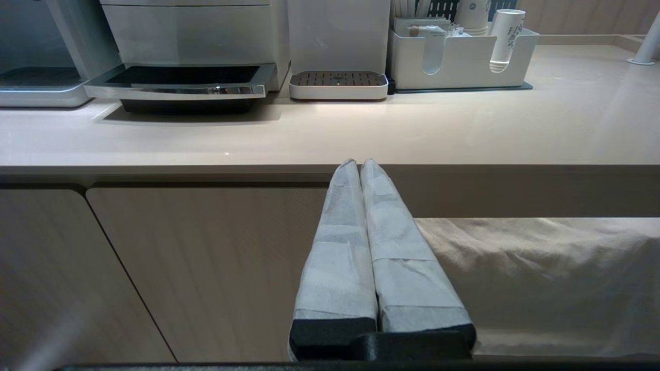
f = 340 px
Please compute the straight-line distance between pixel <531, 332> and pixel <340, 56>. In m, please. No need to be exact. Reply in plain English.
About 0.75 metres apart.
More than 0.3 metres between the camera and pixel <605, 182>?
yes
i need the depth for pixel <340, 56>
In m, please. No need to be exact. Reply in plain English.
Somewhere near 0.67 metres.
From where this photo was taken, how far away is pixel <531, 332> (m)? No need to be exact. Reply in plain English.
Depth: 0.77 metres.
With pixel <257, 64> as zero, what's the depth of pixel <576, 68> (m)? No need to be exact. Reply in plain English.
Looks like 0.19 metres.
Is the distance from the camera to pixel <515, 146> smaller than the distance from the camera to pixel <182, 63>?
yes
Please estimate how far pixel <515, 146> lies from pixel <182, 63>. In m, please. No need to be exact. Reply in plain English.
I get 0.59 metres.
